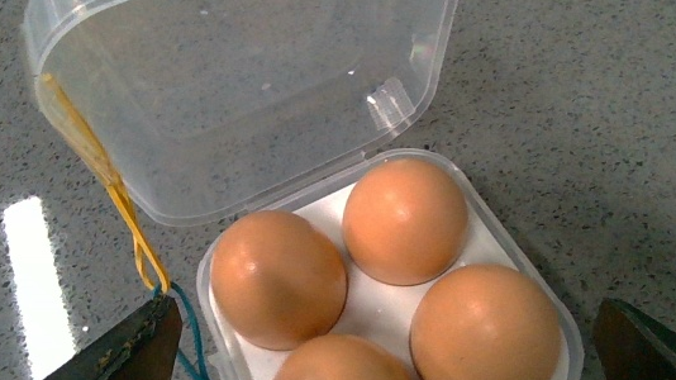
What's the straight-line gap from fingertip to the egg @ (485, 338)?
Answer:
Around 4.3 cm, I'd say.
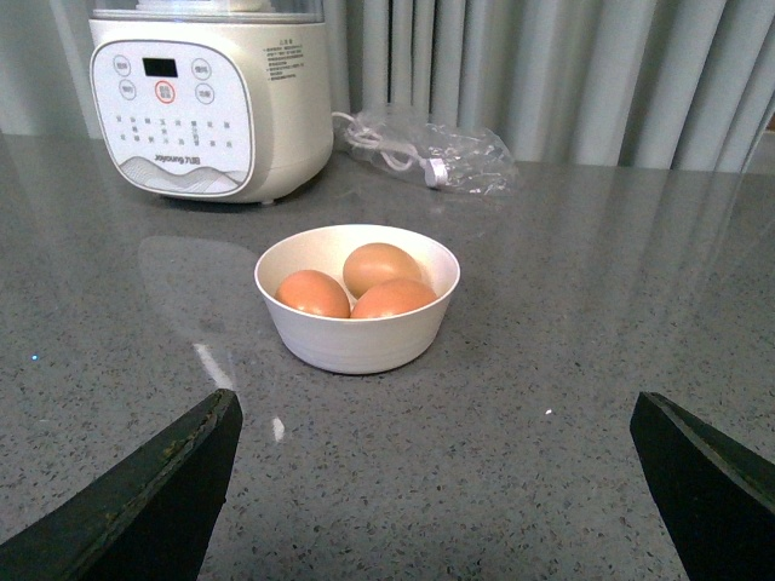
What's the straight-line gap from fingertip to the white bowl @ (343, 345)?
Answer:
Around 15.3 cm, I'd say.
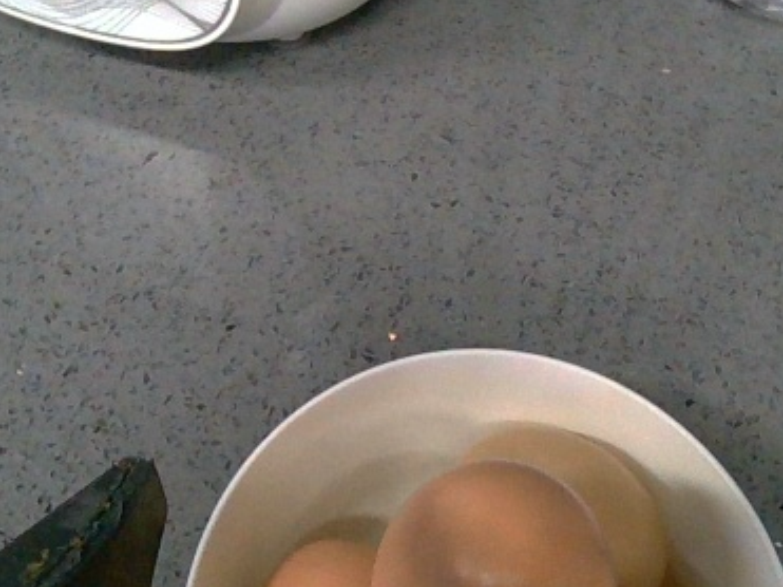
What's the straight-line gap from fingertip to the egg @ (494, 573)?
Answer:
Around 3.4 cm, I'd say.
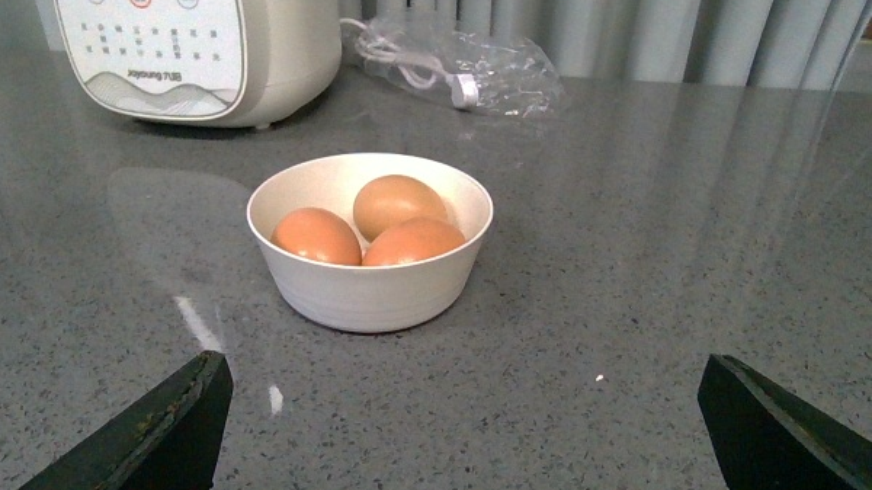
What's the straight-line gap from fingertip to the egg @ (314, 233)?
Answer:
Around 18.0 cm, I'd say.
